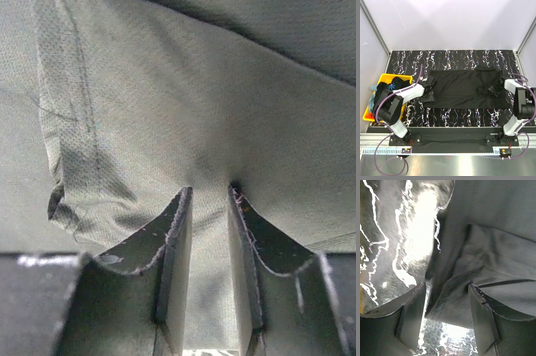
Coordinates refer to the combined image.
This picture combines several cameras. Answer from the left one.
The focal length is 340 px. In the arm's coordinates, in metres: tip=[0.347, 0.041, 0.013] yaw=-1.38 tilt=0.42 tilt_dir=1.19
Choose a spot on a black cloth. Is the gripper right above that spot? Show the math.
Black cloth: at (260, 88)
Where the gripper would land: (212, 190)
Offset right in the image: about 0.018 m
Offset up in the image: about 0.053 m
Image right, in the arm's axes = (cos(yaw), sin(yaw)) = (cos(-1.38), sin(-1.38)) = (0.190, -0.982)
Image up, in the arm's axes = (-sin(yaw), cos(yaw)) = (0.982, 0.190)
Move = offset right * image right + offset up * image up = 0.018 * (0.190, -0.982) + 0.053 * (0.982, 0.190) = (0.055, -0.008) m
New position = tip + move = (0.347, 0.041) + (0.055, -0.008) = (0.402, 0.033) m
Distance to move = sqrt(0.055^2 + (-0.008)^2) = 0.056 m
Lined up (within 0.02 m)? 0.056 >= 0.02, so no
